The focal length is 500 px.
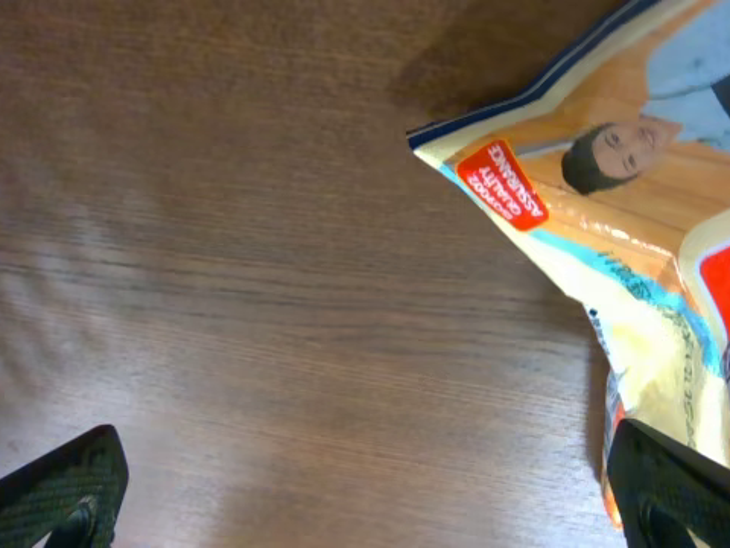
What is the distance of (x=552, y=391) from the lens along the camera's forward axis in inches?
8.44

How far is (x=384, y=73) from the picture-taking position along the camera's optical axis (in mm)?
169

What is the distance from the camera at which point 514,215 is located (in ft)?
0.472

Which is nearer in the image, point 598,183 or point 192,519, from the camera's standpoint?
point 598,183

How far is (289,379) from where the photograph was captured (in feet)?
0.763

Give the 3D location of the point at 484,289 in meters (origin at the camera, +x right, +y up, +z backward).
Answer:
(0.048, -0.006, -0.198)

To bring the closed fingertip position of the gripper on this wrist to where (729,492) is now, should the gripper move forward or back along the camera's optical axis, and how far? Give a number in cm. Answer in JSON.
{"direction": "back", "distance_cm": 3.0}

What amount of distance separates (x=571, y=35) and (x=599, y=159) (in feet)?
0.159

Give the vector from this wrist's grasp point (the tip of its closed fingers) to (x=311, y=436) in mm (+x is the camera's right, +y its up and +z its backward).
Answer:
(-27, -47, -151)

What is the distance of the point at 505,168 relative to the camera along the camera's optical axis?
14.1 centimetres

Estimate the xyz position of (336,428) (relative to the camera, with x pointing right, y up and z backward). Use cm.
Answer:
(-1.4, -7.6, -24.2)

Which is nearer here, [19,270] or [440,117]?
[440,117]

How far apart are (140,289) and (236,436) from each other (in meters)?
0.089

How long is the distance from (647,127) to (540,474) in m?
0.170

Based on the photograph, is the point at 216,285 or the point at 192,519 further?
the point at 192,519

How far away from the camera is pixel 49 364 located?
25.1 cm

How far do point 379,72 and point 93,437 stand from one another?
0.453 ft

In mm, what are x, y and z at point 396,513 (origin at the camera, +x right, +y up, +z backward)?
(17, -128, -262)

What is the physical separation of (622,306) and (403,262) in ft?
0.267

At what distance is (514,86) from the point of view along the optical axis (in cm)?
16.5

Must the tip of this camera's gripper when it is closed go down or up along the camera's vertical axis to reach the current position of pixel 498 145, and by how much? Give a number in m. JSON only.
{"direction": "up", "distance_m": 0.071}

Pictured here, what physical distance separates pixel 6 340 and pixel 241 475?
5.40 inches

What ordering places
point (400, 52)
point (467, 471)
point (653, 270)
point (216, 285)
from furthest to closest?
point (467, 471)
point (216, 285)
point (400, 52)
point (653, 270)

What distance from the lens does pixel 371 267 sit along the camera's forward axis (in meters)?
0.201

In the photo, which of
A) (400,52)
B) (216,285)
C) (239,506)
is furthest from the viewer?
(239,506)

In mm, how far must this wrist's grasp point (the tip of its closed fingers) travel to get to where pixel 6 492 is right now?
57

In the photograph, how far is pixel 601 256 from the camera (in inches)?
5.45
